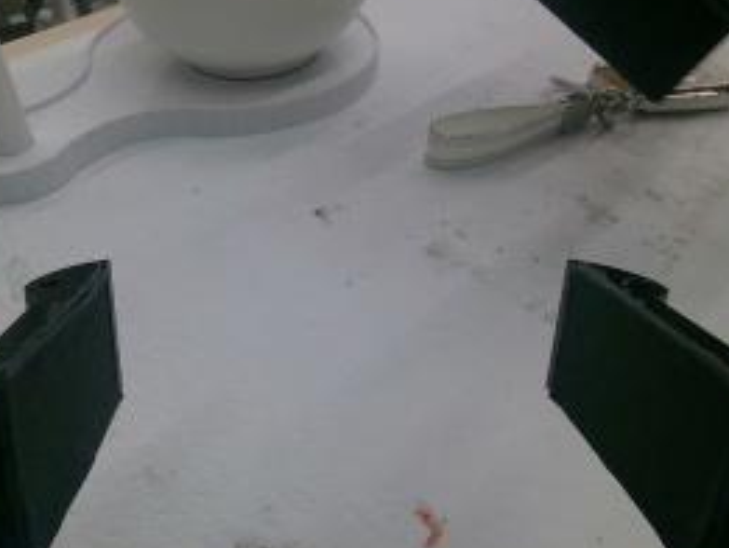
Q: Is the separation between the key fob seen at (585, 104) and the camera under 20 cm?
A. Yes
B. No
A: B
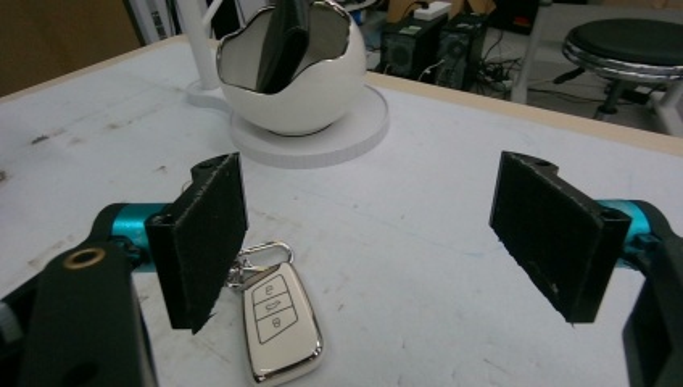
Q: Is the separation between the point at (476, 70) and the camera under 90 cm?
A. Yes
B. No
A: B
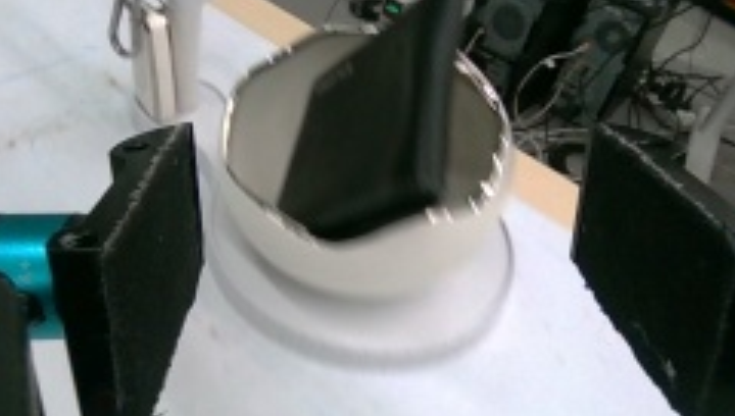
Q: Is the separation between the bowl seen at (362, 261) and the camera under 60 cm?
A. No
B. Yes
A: B
